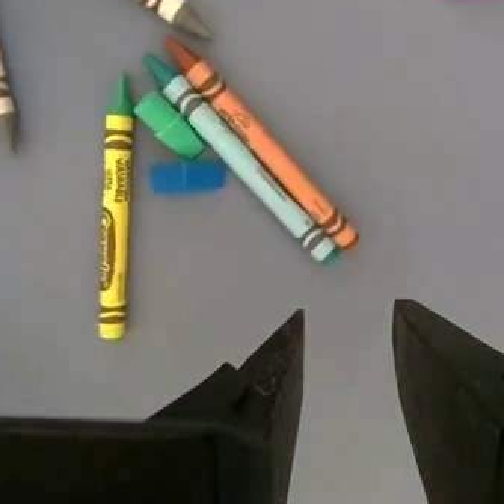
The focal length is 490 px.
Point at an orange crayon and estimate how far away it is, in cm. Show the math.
Position in the image: (198, 71)
Edge pixels: (167, 37), (354, 246)
Apparent size = √((354 - 167)² + (246 - 37)²) = 280 px
Real size ≈ 9.3 cm
Depth = focal length × real size / apparent size = 490 × 9.3 / 280 = 16.3 cm
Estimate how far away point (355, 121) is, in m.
0.169
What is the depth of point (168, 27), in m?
0.159
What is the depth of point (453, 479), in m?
0.071
